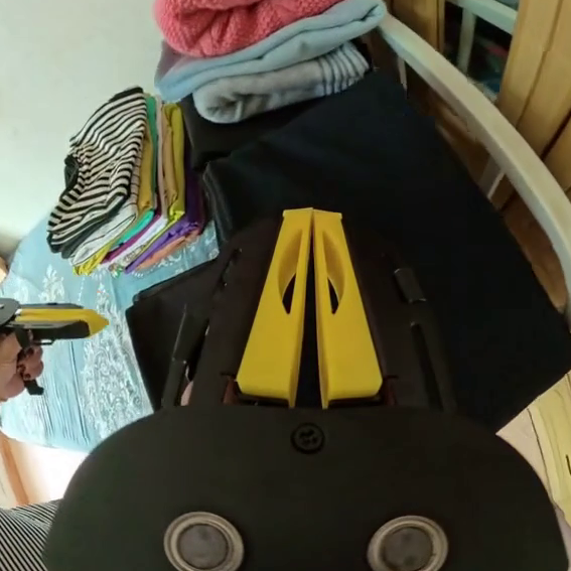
1. Relative to pixel (272,104), how far back does pixel (80,210) sit?
about 14.4 centimeters
2. How far is pixel (154,381) from where the picture was taken?
about 43.4 centimeters
3. For this image, determine the depth of pixel (546,95).
about 16.9 centimeters
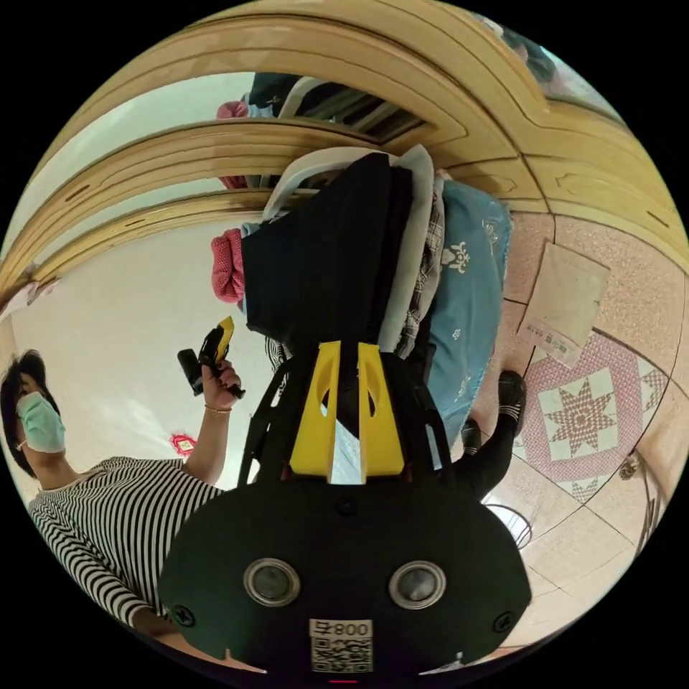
4. Relative to pixel (284,463), how far back does pixel (263,198) sit?
about 41.3 centimeters
5. How far is pixel (232,201) from where the picture was taken?
about 44.2 centimeters
6. For this image, determine the depth of pixel (374,425).
about 7.4 centimeters
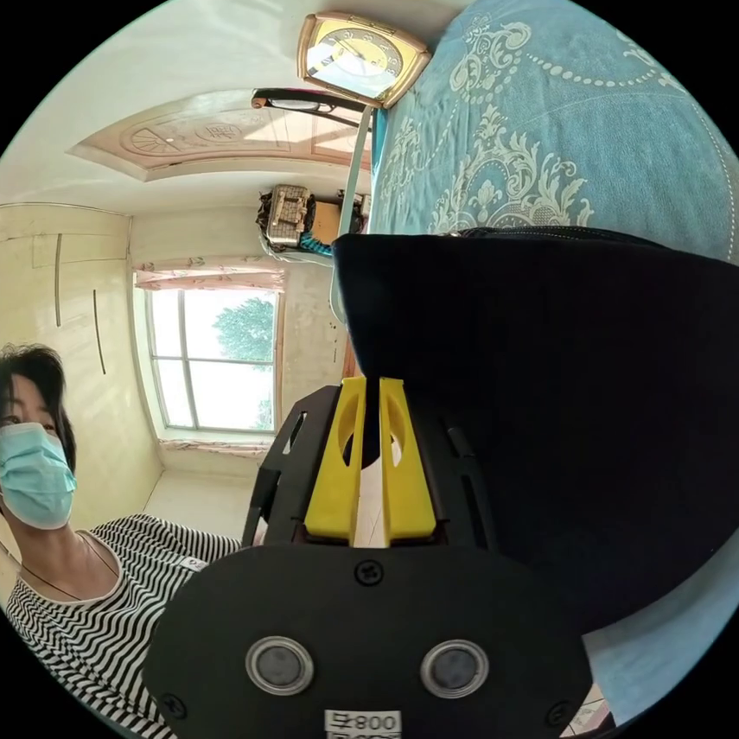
7. Relative to pixel (366,592), how far back does pixel (236,230) sit?
about 259.3 centimeters
8. How far is pixel (260,401) from where the picture was taken?
about 382.5 centimeters
9. For this image, determine the depth of pixel (248,275).
about 291.4 centimeters
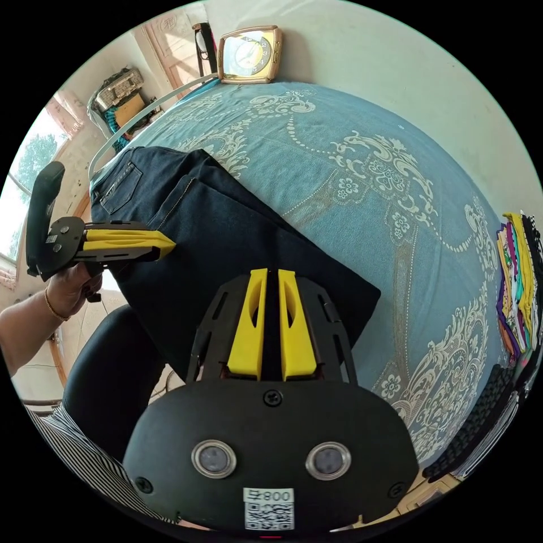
10. How far is pixel (228,257) from where the picture was taken?
about 23.1 centimeters
11. For this image, determine the depth of pixel (195,218).
about 25.2 centimeters
